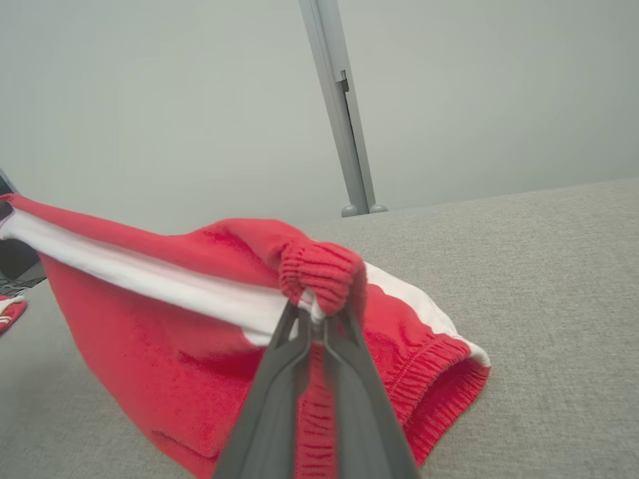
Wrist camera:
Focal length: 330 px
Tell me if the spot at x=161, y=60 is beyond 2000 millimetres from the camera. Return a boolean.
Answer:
false
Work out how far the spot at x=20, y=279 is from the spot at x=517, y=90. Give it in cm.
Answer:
237.8
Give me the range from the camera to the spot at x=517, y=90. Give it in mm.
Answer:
559
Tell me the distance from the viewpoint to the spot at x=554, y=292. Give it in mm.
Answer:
219
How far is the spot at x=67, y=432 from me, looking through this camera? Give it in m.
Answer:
0.222
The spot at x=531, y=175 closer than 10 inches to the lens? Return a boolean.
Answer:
false
